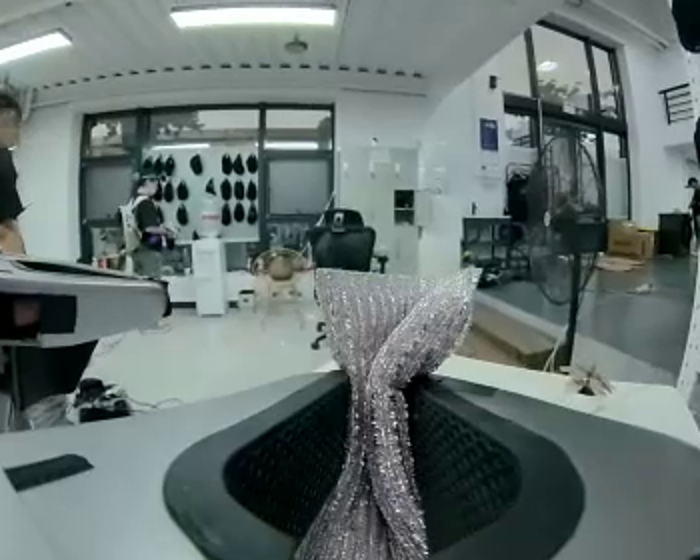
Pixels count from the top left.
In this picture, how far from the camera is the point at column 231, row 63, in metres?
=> Somewhere near 2.75 m.
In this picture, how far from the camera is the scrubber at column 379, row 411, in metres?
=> Somewhere near 0.10 m.
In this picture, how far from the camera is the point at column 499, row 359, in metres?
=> Somewhere near 1.97 m.
